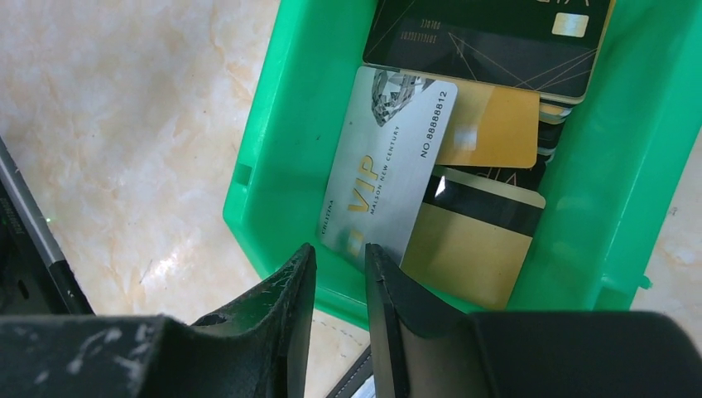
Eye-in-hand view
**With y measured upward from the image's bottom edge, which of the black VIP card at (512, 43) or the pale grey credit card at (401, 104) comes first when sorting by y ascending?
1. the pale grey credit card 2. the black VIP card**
1. the pale grey credit card

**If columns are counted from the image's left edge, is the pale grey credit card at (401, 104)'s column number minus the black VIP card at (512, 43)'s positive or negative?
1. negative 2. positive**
1. negative

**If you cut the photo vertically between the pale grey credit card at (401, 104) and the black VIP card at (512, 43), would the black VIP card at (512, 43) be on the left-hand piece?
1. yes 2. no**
2. no

